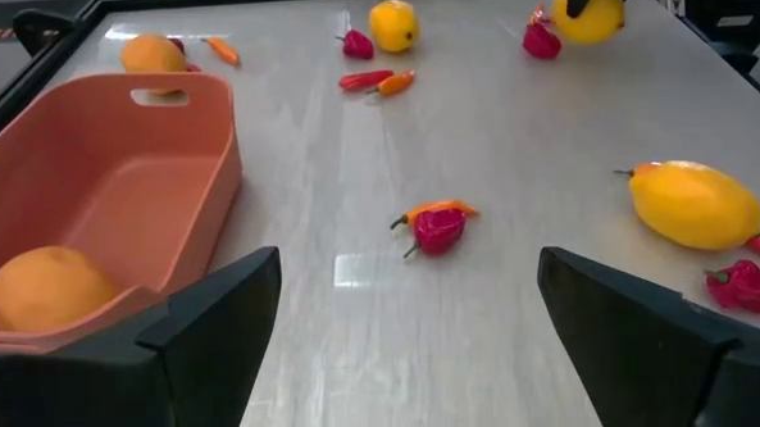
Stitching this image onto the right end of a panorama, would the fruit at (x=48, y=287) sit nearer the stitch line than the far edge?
yes
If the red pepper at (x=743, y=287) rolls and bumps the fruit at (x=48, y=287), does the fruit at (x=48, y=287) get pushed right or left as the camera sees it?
left
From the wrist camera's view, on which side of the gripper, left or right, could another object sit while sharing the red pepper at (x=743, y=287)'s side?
right
